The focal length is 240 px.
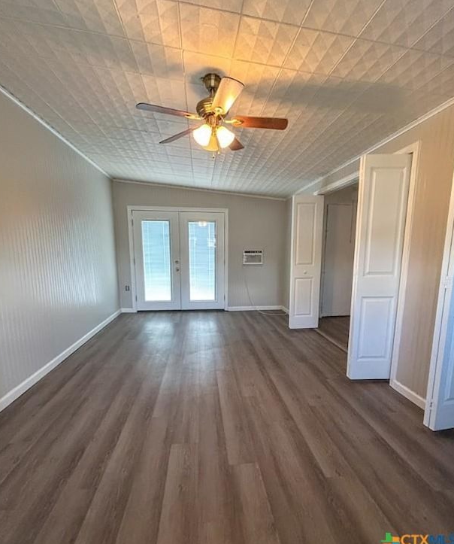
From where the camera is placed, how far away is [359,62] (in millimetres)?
1486

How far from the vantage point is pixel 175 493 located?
4.39 ft

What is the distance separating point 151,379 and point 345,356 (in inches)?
93.7

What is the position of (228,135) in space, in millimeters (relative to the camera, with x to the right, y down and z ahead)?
(9, -1033, 1870)

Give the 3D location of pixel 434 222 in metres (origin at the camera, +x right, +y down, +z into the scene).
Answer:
(1.69, -0.40, 1.98)

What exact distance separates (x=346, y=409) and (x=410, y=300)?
1134 mm

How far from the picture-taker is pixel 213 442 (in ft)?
5.56

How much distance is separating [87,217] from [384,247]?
3888 millimetres

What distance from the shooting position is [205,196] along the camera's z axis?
5062 mm

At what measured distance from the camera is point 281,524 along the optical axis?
1.18 m

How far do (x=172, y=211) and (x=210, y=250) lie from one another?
1.10 m

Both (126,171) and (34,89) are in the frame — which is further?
(126,171)

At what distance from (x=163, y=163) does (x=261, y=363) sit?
3117 mm

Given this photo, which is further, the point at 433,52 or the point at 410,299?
the point at 410,299

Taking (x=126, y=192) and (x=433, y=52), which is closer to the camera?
(x=433, y=52)

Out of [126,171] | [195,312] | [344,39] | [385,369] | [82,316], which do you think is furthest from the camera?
[195,312]

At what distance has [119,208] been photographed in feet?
16.0

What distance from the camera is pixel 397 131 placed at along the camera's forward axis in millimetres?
2287

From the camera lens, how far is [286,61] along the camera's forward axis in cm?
153

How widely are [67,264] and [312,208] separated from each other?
11.8 ft

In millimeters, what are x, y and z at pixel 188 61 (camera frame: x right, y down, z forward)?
(-250, -1358, 1598)

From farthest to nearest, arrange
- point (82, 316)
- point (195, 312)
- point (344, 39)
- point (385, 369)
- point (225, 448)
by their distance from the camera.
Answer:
point (195, 312)
point (82, 316)
point (385, 369)
point (225, 448)
point (344, 39)

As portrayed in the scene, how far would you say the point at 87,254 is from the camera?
3655 mm
